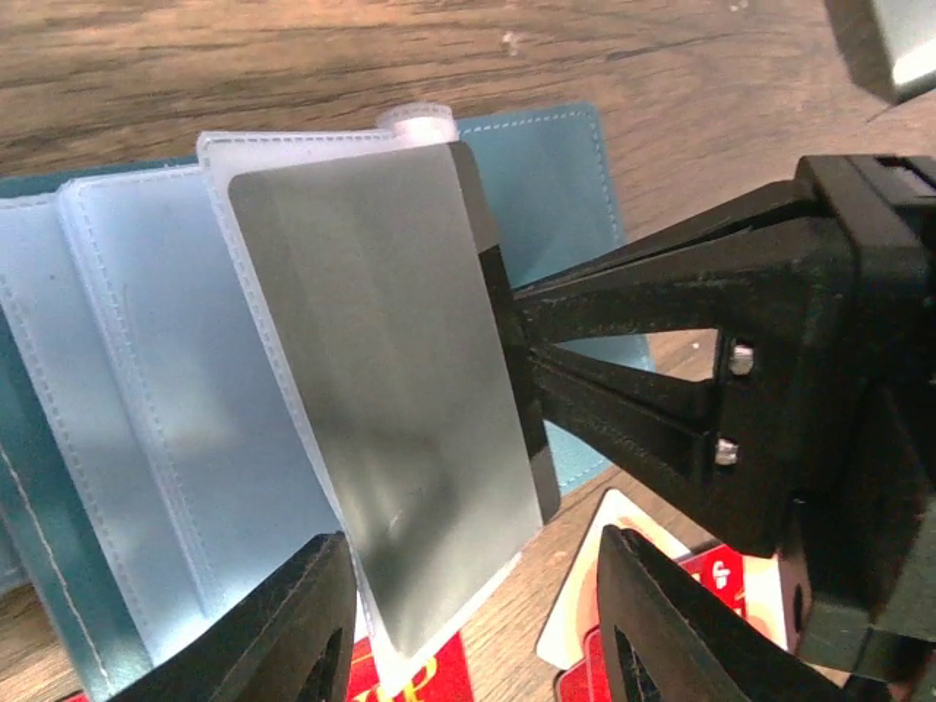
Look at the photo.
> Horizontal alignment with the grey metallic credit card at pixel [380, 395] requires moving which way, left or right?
left
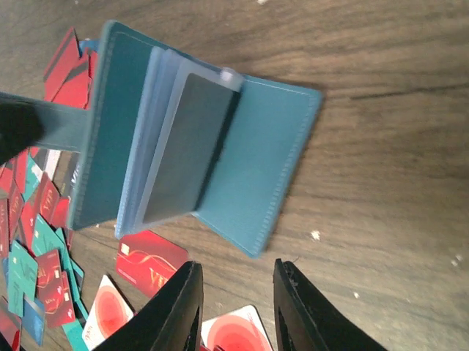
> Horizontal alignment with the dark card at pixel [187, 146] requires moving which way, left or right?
left
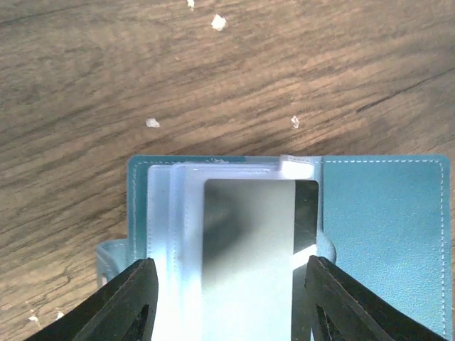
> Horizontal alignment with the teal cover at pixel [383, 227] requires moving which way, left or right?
right
